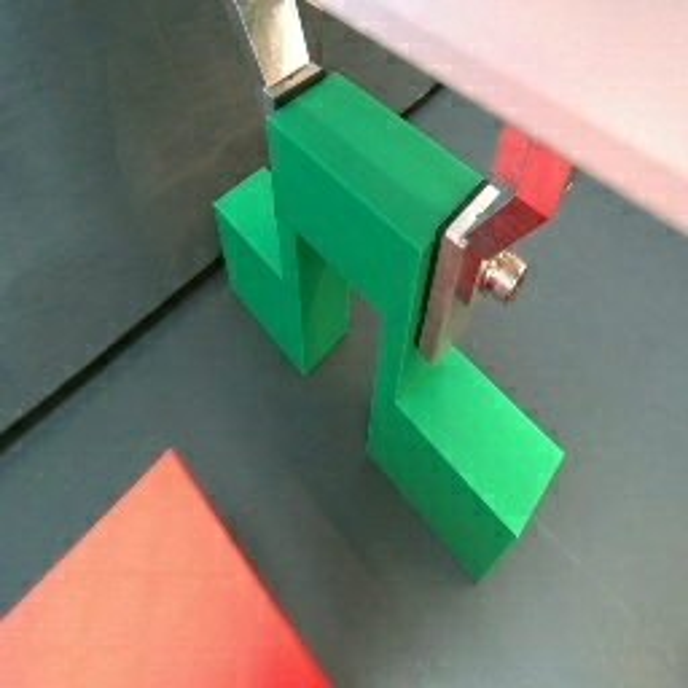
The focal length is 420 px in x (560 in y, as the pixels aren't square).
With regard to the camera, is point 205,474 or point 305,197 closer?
point 305,197

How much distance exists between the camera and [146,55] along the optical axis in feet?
0.675

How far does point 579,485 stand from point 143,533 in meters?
0.174

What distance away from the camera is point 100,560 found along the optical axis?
0.377ft

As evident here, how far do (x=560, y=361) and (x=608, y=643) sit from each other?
97mm

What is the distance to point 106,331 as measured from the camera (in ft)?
0.659

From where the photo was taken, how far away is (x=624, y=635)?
157 millimetres

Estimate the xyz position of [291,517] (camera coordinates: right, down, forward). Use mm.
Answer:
(-19, 54, 177)

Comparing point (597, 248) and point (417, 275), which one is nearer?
point (417, 275)

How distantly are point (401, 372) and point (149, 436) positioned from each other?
119 mm

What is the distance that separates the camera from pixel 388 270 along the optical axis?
5.06 inches

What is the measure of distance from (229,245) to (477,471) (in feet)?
0.484

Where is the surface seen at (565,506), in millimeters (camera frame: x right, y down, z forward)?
(99, 51, 179)

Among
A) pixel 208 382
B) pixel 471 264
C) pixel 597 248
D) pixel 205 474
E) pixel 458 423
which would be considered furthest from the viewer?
pixel 597 248

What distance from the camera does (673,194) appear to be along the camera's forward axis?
58 millimetres

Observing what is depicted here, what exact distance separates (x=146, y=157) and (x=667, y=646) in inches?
10.71

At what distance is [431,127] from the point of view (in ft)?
0.996

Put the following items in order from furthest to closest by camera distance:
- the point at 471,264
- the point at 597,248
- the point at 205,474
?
the point at 597,248
the point at 205,474
the point at 471,264

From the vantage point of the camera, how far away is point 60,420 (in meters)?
0.196

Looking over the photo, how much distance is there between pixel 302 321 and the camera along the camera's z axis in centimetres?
19.5

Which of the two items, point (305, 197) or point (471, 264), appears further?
point (305, 197)

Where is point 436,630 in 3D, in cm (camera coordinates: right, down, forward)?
(3.8, 8.0, 15.8)

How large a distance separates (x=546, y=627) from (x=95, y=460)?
194 mm
